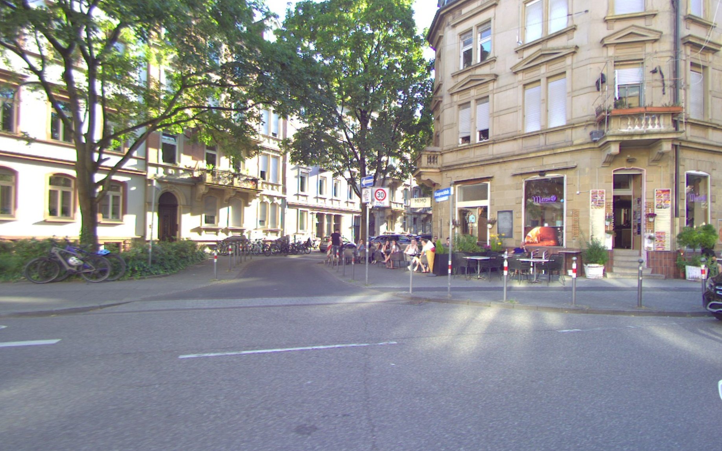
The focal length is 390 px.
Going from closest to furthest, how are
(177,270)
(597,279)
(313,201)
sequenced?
(597,279)
(177,270)
(313,201)

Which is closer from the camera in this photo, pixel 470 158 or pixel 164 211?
pixel 470 158

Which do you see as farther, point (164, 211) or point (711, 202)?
point (164, 211)

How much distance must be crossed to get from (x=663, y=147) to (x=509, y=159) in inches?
210

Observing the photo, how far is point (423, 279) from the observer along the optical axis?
12.9 meters

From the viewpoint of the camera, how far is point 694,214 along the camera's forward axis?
15013mm

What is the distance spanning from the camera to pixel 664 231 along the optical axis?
44.9 feet

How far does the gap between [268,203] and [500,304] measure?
2590 cm

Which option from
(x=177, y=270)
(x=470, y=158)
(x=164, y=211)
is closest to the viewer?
(x=177, y=270)

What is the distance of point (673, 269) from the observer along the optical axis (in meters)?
13.6

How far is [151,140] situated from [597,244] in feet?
79.3

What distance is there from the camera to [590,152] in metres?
14.4

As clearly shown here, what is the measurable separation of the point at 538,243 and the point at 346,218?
26774 millimetres

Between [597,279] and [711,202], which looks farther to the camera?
[711,202]

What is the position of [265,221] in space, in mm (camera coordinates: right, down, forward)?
(-7860, -291, 31849)

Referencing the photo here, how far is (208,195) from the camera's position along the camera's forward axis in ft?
90.2

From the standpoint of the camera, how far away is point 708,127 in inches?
581

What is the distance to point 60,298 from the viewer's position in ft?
27.3

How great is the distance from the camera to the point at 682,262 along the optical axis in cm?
1323

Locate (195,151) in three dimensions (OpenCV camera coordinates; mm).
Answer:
(-11262, -4852, 26461)

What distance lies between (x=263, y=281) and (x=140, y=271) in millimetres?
3719

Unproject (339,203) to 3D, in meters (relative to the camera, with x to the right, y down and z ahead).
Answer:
(-2.22, -2.23, 39.95)

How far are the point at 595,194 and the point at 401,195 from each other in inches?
1471
